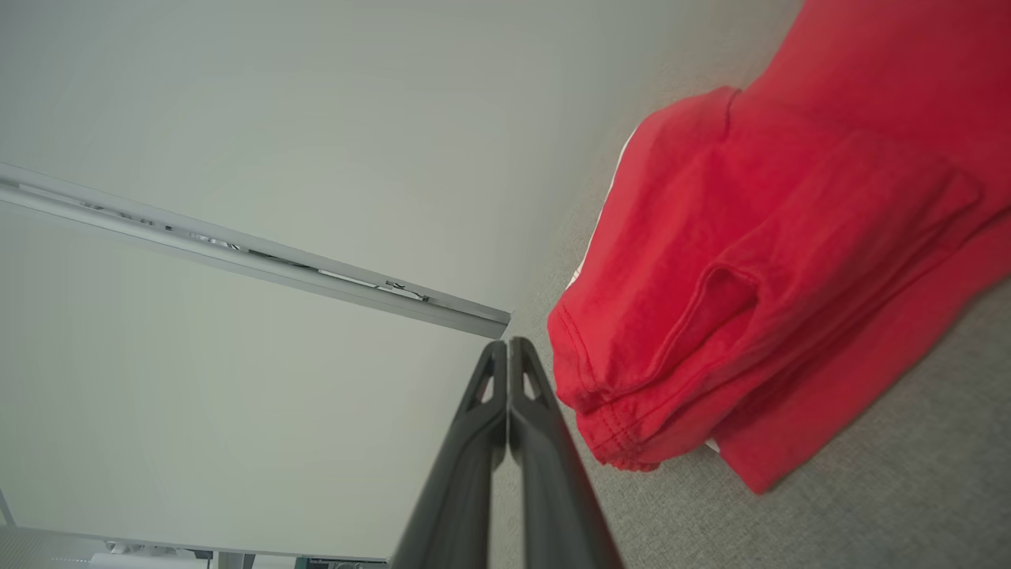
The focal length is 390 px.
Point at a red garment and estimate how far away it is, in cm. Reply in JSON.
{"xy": [802, 238], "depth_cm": 11.8}
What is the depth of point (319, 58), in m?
0.533
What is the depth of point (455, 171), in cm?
64.4
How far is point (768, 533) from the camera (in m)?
0.152
